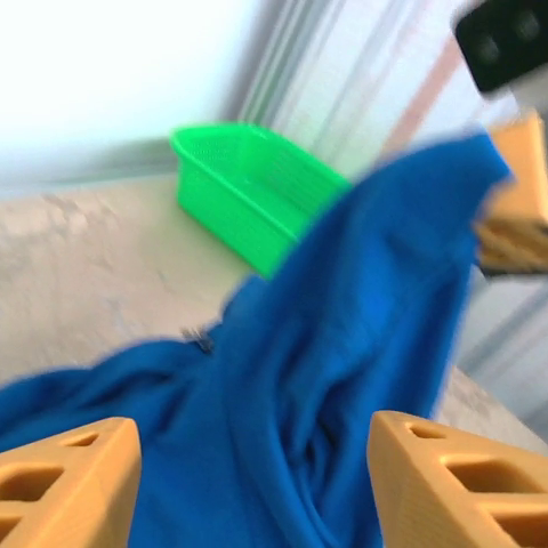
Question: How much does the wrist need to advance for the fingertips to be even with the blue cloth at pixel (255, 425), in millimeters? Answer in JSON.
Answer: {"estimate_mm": 59}

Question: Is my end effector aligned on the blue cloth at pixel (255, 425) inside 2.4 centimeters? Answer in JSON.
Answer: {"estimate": false}

